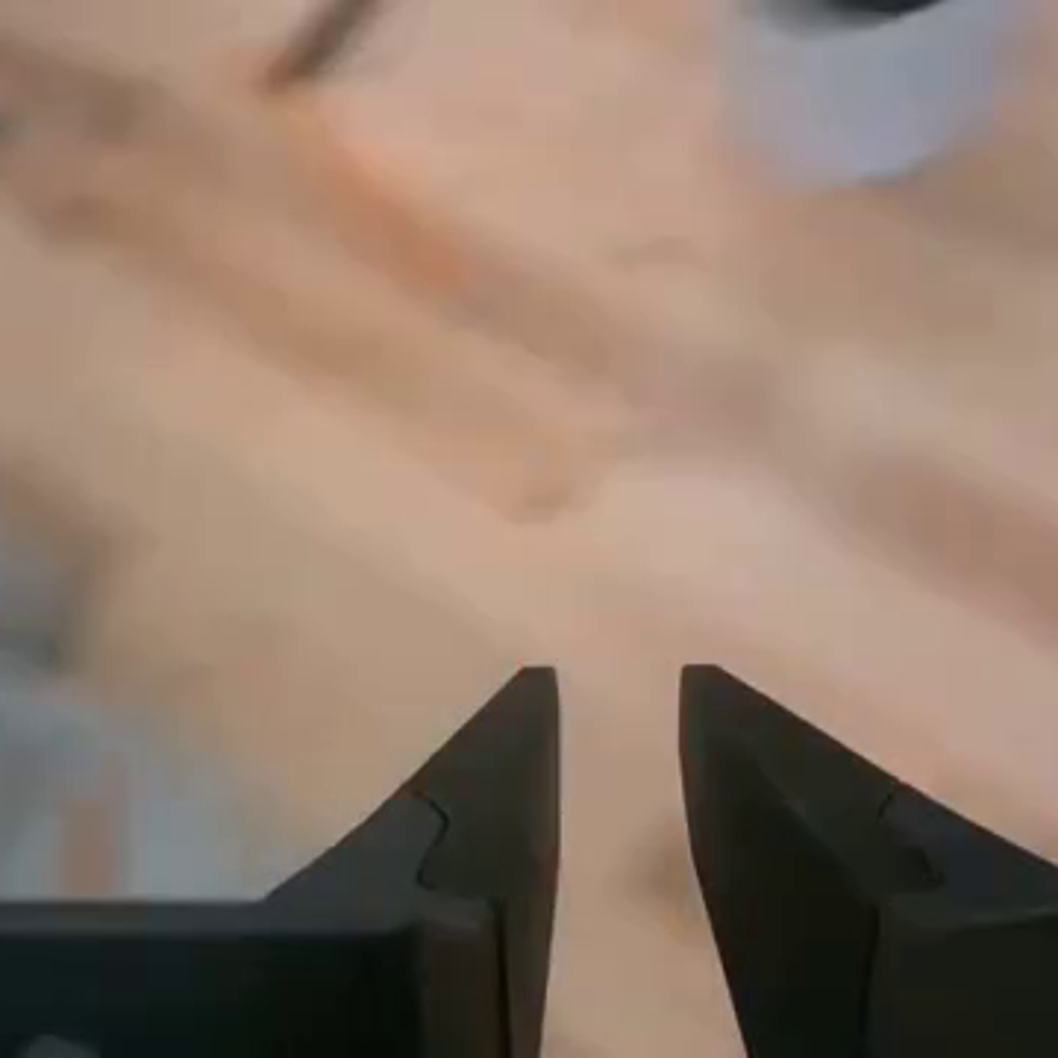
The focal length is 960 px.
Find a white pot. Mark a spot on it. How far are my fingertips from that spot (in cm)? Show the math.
Where the fingertips would meet: at (624, 697), depth ≈ 10.9 cm
White pot: at (859, 89), depth ≈ 31.0 cm
Forward = object depth − fingertip depth = 31.0 − 10.9 = 20.1 cm
Right of the fingertips ≈ 9.6 cm
Down from the fingertips ≈ -16.3 cm
Straight-line distance = √(forward² + right² + down²) = √(20.1² + 9.6² + (-16.3)²) = 27.6 cm
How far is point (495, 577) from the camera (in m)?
0.340
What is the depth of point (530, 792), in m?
0.080
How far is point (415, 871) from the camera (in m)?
0.062
